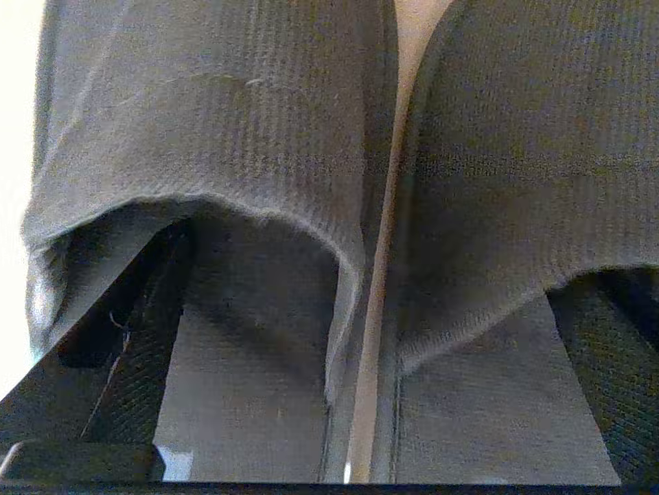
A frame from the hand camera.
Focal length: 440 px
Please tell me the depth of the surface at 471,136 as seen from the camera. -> 12.9 cm
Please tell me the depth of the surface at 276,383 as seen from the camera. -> 12.9 cm
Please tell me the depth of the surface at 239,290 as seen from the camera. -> 12.9 cm
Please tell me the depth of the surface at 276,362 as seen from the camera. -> 13.0 cm
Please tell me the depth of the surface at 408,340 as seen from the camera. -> 13.3 cm
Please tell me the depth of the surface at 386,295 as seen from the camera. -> 13.6 cm
